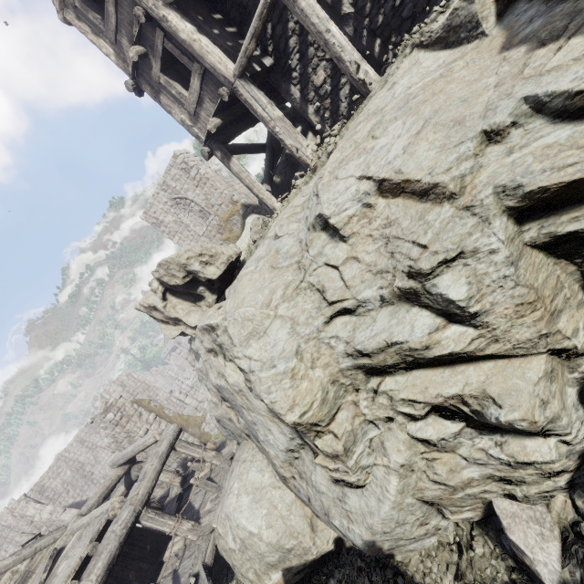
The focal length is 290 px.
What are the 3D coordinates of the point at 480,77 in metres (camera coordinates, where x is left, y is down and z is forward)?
(-2.45, -2.79, 3.79)

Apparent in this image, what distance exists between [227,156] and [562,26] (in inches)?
327

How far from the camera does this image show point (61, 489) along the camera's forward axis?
1052 inches

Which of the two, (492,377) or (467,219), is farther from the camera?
(492,377)

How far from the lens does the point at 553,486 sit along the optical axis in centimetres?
379

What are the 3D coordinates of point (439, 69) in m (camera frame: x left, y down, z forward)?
(-2.25, -3.39, 4.46)

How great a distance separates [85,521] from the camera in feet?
27.8

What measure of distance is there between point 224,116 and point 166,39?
2242 mm

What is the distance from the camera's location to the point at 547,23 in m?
3.45

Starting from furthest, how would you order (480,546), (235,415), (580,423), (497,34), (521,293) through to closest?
(235,415) > (480,546) > (497,34) > (580,423) > (521,293)

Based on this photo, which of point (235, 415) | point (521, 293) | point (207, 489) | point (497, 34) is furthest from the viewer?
point (207, 489)

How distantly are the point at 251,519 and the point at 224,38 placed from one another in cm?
1275

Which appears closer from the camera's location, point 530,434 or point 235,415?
point 530,434

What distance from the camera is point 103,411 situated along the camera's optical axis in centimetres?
1448

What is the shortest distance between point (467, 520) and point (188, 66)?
1192cm

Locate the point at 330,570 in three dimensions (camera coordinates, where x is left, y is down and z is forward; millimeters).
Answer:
(-865, 6220, 6516)

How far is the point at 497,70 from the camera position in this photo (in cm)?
364

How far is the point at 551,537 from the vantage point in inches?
147

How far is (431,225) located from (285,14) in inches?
334

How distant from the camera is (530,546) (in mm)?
3746

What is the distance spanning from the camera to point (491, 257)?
3.38 meters

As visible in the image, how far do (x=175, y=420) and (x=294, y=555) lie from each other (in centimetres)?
1259
